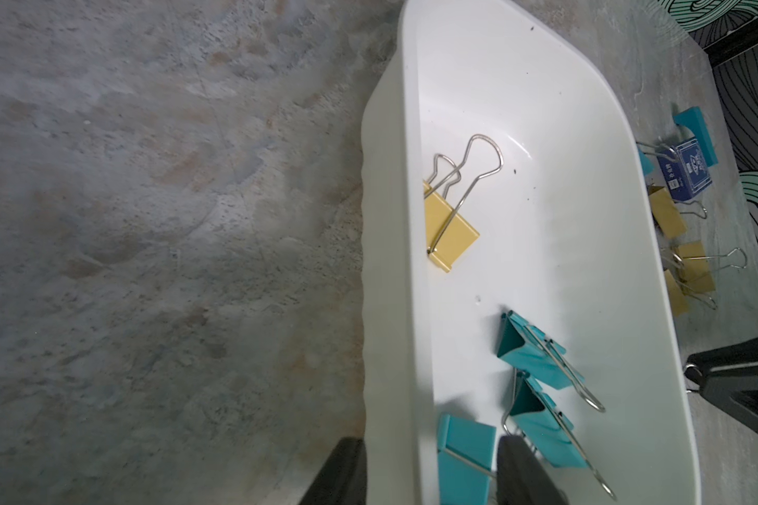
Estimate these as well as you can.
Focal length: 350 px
<question>how far r the fingers from the teal binder clip at pixel [526, 348]
A: 10.4 centimeters
B: 18.8 centimeters
C: 3.2 centimeters
D: 5.8 centimeters</question>
<answer>A</answer>
<question>how far r the fingers from the yellow clip at pixel [460, 237]
A: 5.3 centimeters
B: 10.9 centimeters</question>
<answer>B</answer>
